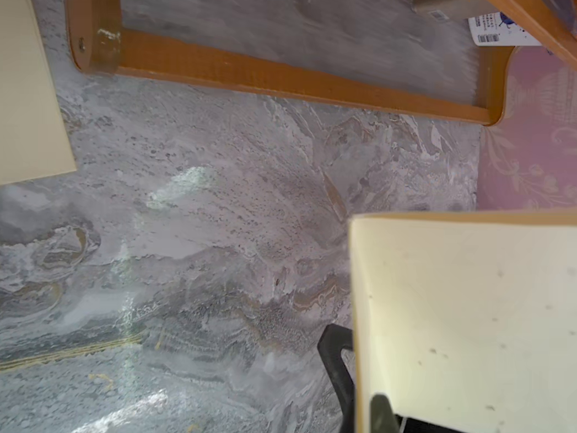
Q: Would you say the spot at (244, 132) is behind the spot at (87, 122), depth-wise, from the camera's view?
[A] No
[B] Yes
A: B
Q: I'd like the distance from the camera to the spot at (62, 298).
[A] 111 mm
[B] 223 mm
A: B
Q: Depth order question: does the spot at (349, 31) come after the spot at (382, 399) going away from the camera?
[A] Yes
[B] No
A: A
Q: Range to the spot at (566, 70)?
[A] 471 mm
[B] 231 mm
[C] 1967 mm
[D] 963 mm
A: A
